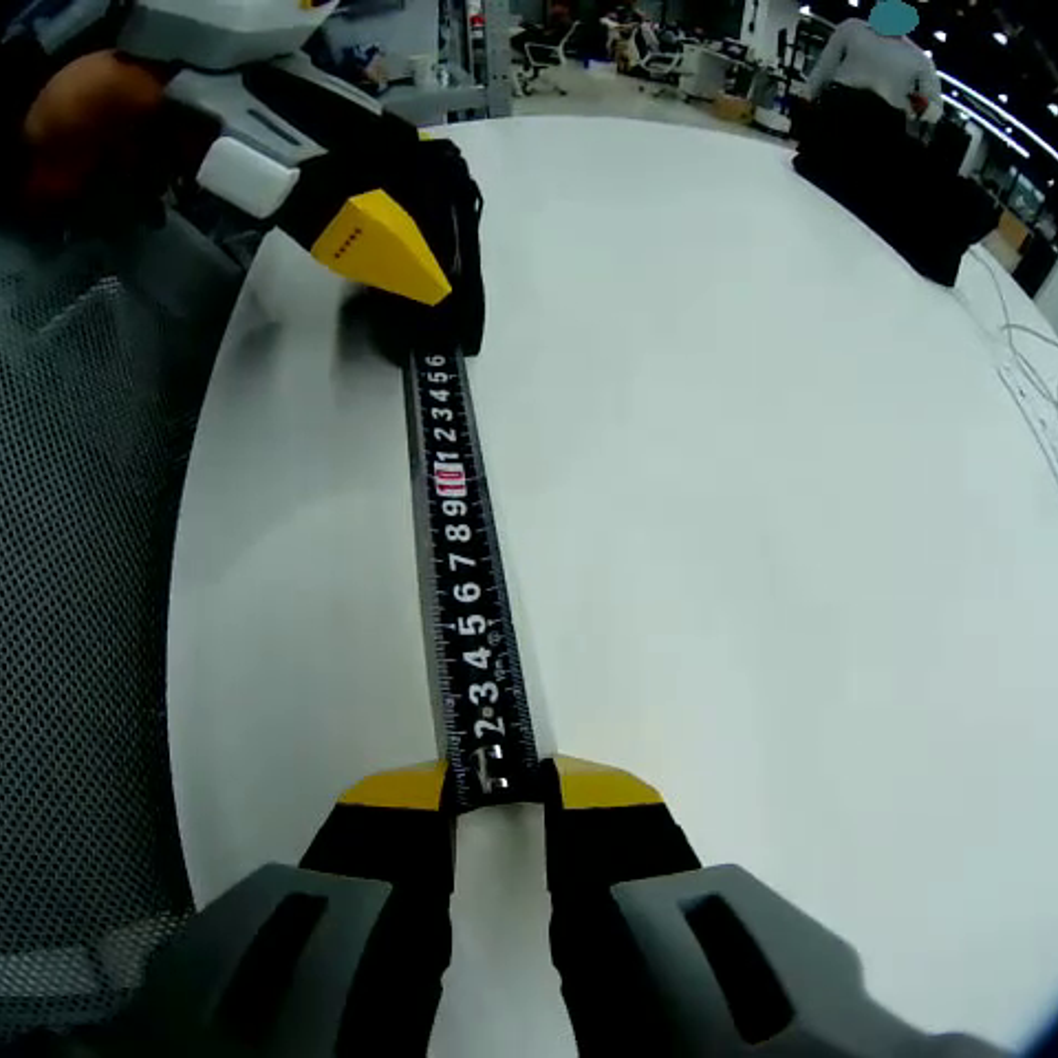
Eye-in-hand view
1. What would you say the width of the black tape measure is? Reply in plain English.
Roughly 0.024 m.
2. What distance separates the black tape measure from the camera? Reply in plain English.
Estimated at 0.128 m.
